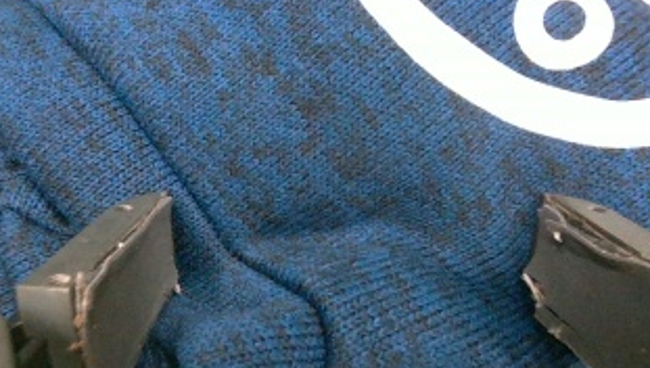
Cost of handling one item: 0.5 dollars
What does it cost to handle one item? 0.5 dollars
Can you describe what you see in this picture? A blue knitted fabric with dark flecks and a white printed design fills the view, with two worn dark gripper fingers at the lower left and right.
Which has the larger distance to the camera, the blue garment at pixel column 289, row 180 or point column 370, row 279? blue garment at pixel column 289, row 180
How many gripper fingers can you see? I can see two gripper fingers.
please estimate depth for point column 120, row 145
(in inches) Just the number. 4.4
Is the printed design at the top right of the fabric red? No, it's white.
Which object lies further away from the lens, point column 623, row 15 or point column 65, row 222? point column 623, row 15
